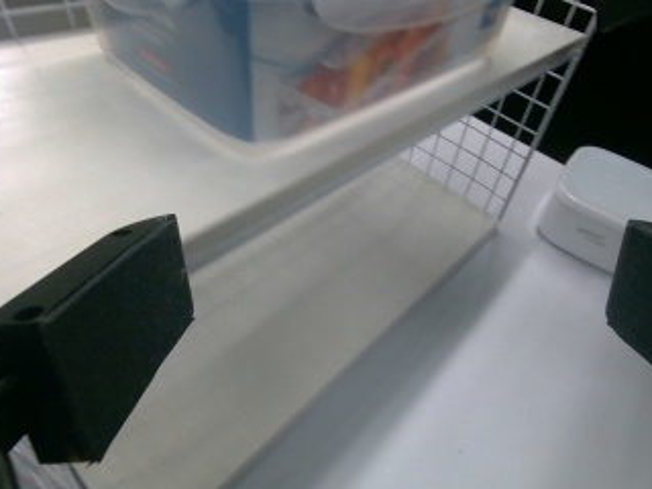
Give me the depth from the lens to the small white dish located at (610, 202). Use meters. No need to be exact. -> 0.40 meters
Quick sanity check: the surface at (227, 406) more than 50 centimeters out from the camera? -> No
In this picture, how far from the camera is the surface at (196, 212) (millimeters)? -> 140 millimeters
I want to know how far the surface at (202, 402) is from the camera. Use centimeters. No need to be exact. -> 29 centimeters
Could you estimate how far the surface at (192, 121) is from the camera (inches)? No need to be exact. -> 7 inches
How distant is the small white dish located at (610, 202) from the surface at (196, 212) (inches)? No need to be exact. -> 16 inches
